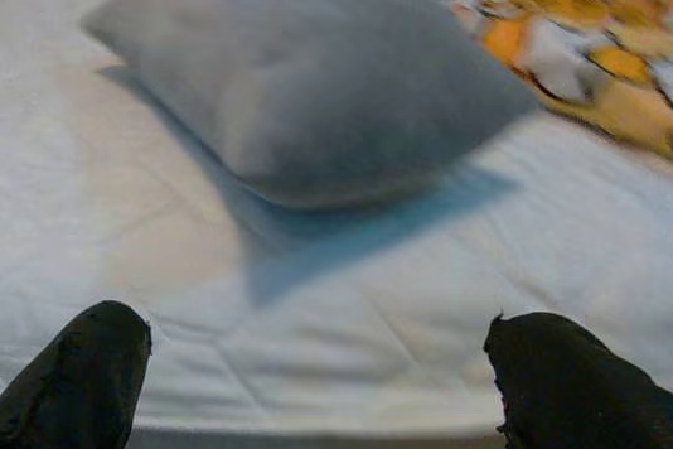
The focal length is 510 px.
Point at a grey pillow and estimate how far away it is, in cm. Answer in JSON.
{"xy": [330, 99], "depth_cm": 30.7}
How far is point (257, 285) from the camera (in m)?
0.375
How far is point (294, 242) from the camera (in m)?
0.398
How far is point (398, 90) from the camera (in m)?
0.323
